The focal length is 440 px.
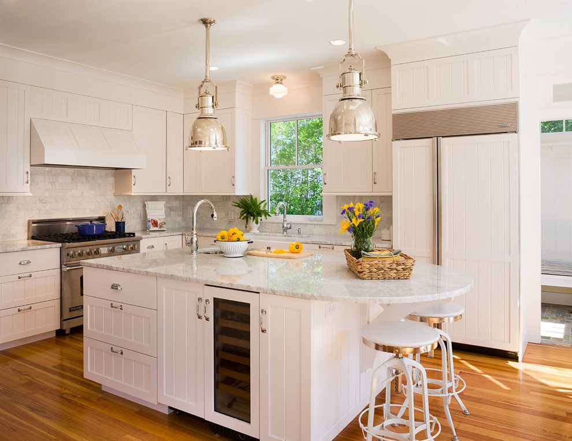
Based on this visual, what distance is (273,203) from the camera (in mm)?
5910

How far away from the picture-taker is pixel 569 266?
5.28 m

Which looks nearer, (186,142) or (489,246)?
(489,246)

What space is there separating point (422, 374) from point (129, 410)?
1914 millimetres

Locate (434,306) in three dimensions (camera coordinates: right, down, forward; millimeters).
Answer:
(950, 550, 2850)

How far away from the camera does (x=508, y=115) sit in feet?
12.3

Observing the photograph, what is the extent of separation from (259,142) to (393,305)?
12.4 ft

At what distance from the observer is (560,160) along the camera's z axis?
17.7ft

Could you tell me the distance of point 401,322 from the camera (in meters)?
2.42

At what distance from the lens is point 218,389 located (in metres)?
2.55

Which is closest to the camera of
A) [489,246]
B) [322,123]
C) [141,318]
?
[141,318]

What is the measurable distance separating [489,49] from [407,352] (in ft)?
9.60

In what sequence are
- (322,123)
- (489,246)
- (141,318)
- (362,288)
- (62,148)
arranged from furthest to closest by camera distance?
1. (322,123)
2. (62,148)
3. (489,246)
4. (141,318)
5. (362,288)

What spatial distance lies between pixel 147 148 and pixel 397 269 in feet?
13.5

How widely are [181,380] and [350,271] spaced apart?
123cm

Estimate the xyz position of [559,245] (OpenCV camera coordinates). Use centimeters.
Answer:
(335, 31, 544)

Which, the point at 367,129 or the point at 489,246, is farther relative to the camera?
the point at 489,246

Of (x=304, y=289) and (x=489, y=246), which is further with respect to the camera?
(x=489, y=246)

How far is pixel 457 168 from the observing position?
3951 mm

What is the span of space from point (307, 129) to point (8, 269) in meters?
3.58

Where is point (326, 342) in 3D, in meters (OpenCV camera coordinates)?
(0.21, 0.64, 2.35)

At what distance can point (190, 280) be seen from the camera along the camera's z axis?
2611 millimetres

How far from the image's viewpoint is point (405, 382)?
3.30m
